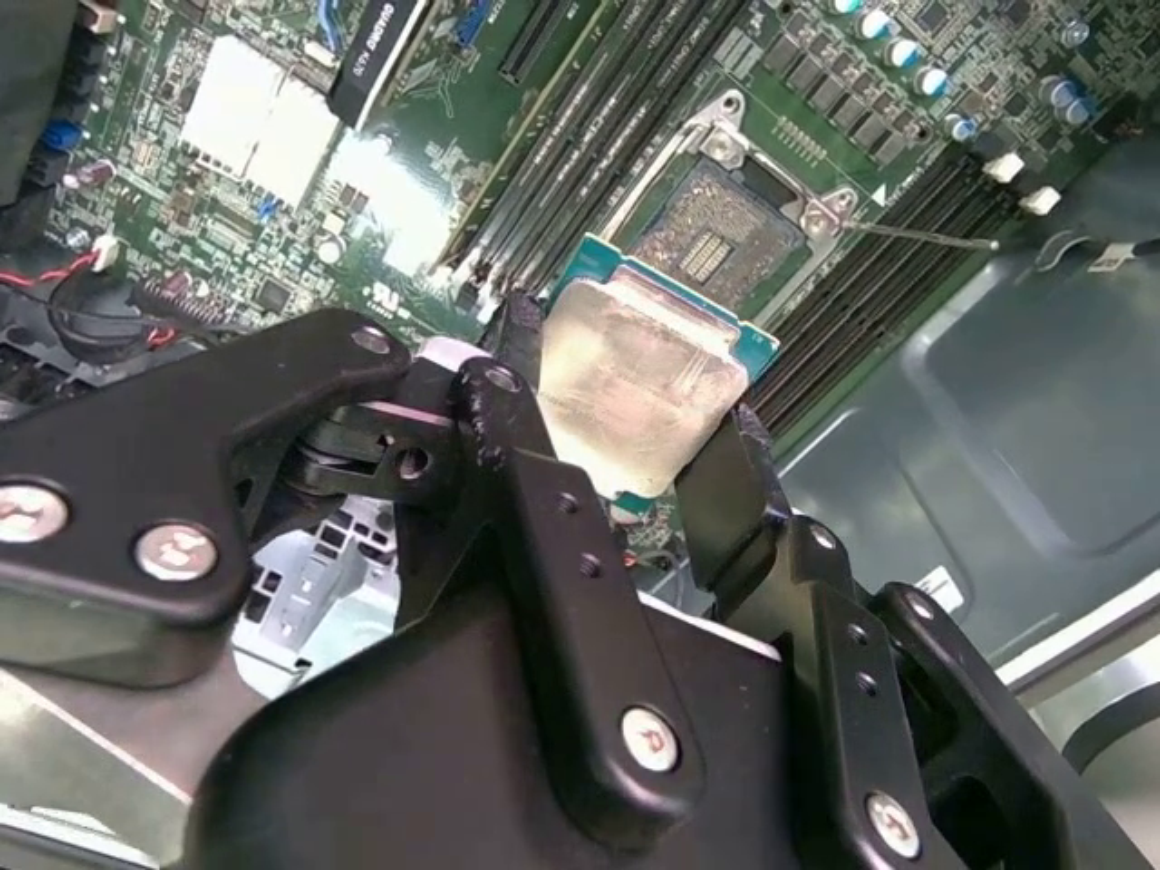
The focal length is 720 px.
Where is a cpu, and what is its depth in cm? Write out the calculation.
Position in the image: (642, 365)
Opposite edges: (543, 329), (713, 430)
Size in the image = √((713 - 543)² + (430 - 329)²) = 198 px
Physical size ≈ 4.1 cm
Distance = focal length × physical size / size in the image = 720 × 4.1 / 198 = 14.9 cm
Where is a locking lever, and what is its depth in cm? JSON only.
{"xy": [918, 231], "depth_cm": 26.8}
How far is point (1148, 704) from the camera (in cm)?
30.3
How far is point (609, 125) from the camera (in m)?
0.250
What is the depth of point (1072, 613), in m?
0.177
